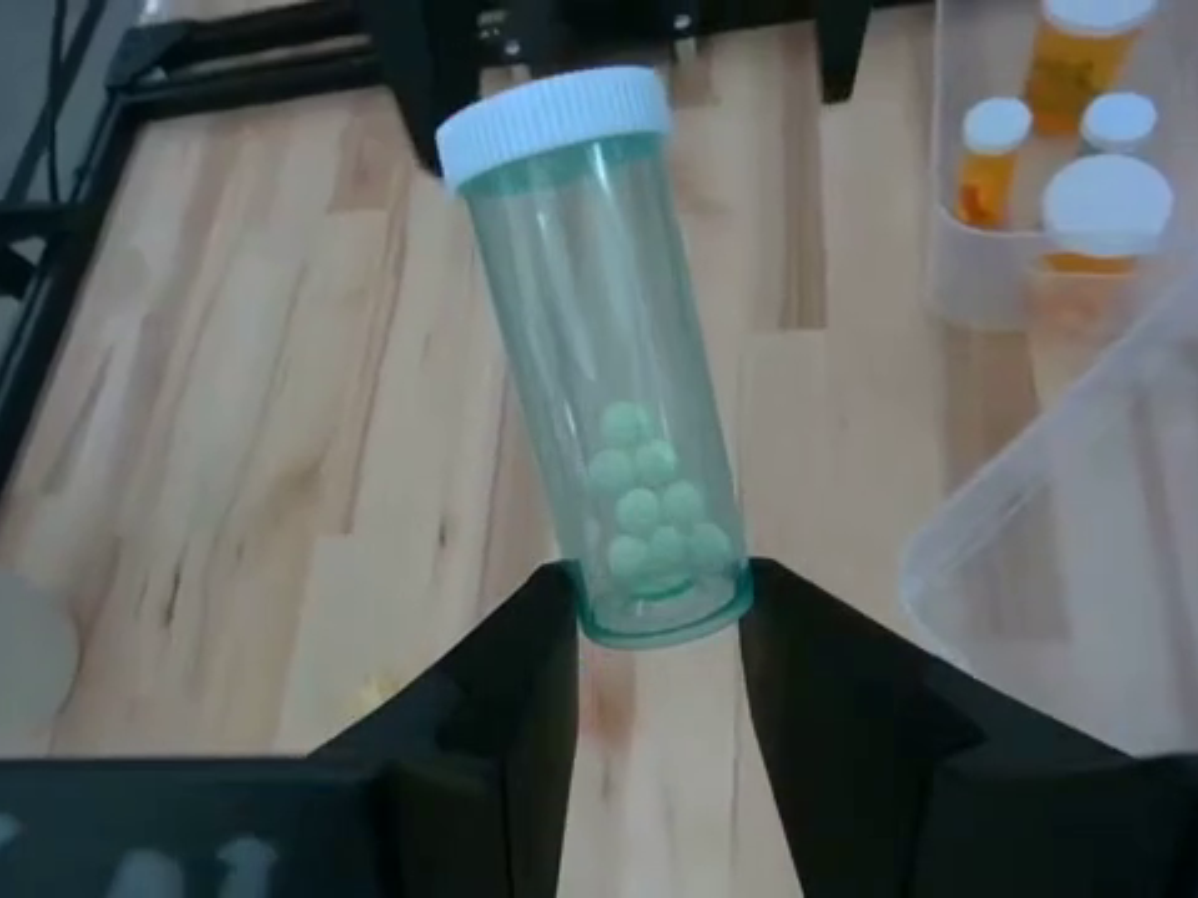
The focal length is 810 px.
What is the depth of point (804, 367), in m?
0.398
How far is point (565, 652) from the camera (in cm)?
8.5
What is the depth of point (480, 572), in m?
0.399
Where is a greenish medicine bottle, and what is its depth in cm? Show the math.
Pixel: (605, 375)
Edge pixels: (544, 78), (645, 648)
Span in the image = √((645 - 544)² + (648 - 78)²) = 579 px
Actual span ≈ 6.5 cm
Depth = focal length × actual span / span in the image = 810 × 6.5 / 579 = 9.1 cm
